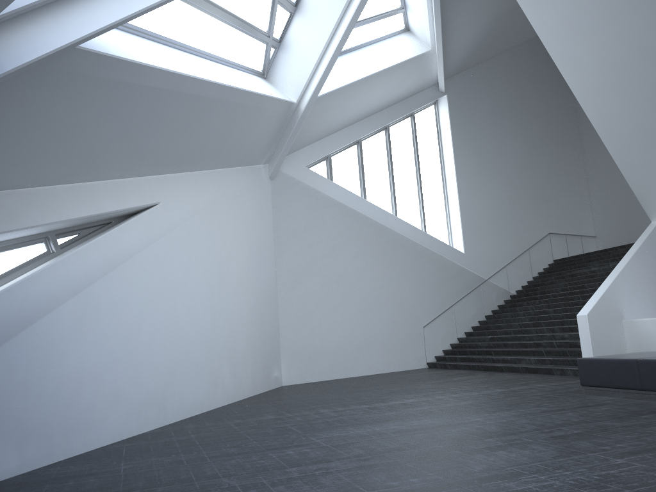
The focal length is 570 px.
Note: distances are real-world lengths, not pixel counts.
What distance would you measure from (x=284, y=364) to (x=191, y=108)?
25.8 ft

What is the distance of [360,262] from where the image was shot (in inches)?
672

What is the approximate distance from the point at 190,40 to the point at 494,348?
38.3ft

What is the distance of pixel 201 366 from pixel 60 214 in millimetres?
4130

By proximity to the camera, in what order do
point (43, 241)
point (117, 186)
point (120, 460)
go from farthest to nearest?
point (117, 186)
point (43, 241)
point (120, 460)

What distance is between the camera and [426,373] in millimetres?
15449

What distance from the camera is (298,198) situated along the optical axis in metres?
16.1

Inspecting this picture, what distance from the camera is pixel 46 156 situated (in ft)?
22.5

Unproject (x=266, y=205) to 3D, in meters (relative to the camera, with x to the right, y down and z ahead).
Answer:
(-1.63, -1.07, 15.14)

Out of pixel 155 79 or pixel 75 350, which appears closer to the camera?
pixel 75 350

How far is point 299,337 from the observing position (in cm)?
1538

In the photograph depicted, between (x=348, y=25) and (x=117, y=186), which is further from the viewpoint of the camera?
(x=348, y=25)

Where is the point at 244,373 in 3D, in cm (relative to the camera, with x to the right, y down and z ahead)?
(-182, 277, 1235)

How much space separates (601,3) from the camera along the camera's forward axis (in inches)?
432

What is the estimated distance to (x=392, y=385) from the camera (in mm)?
12697

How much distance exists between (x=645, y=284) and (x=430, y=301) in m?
6.27

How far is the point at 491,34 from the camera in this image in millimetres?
20581

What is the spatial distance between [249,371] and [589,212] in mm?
18472

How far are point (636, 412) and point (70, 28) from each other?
301 inches

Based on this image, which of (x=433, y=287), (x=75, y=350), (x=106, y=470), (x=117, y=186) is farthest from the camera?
(x=433, y=287)

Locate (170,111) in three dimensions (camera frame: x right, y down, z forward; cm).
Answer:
(-243, -209, 879)

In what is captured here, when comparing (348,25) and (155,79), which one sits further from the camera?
(348,25)

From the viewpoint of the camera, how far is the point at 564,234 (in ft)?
77.0
